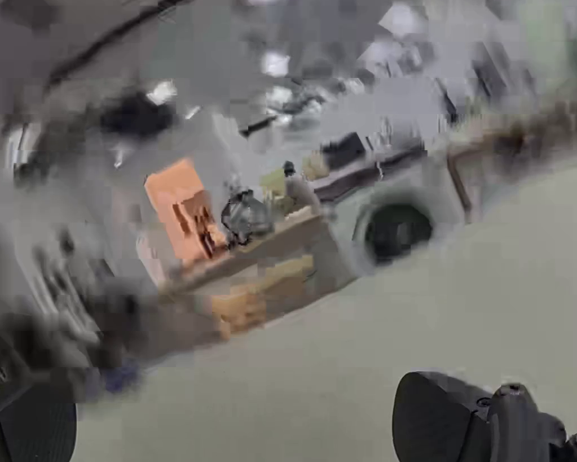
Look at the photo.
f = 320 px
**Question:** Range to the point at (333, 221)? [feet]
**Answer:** 4.7

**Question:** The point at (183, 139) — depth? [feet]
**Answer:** 20.1

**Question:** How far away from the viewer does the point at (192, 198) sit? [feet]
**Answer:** 21.2

